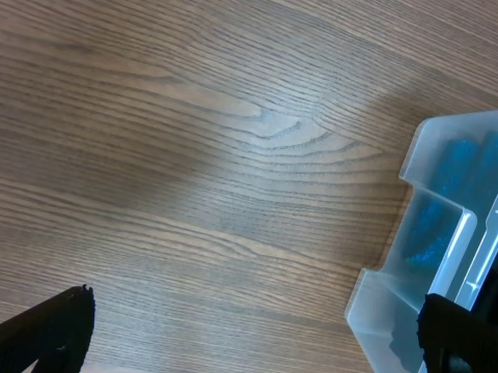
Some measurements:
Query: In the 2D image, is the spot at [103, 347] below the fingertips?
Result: yes
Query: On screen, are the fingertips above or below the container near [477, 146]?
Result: below
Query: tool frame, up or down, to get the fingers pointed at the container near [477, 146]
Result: down
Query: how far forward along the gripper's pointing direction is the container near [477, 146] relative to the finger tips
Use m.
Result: 0.229 m
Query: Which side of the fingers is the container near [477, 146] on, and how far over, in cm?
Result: 20.9 cm right
